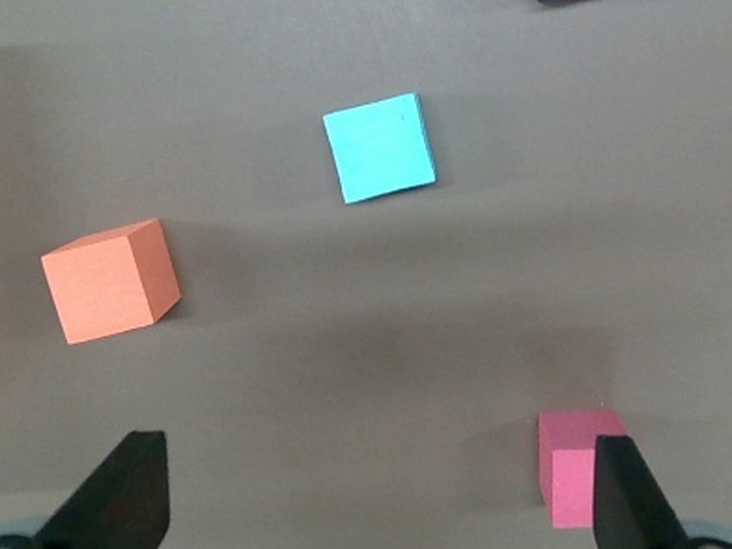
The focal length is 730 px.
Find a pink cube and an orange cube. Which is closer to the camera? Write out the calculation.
Pink cube: at (566, 432), depth ≈ 52.7 cm
Orange cube: at (111, 281), depth ≈ 47.1 cm
Compare the depths: 47.1 < 52.7
Answer: orange cube
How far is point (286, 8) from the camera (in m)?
0.51
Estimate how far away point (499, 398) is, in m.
0.56
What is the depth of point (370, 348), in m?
0.55
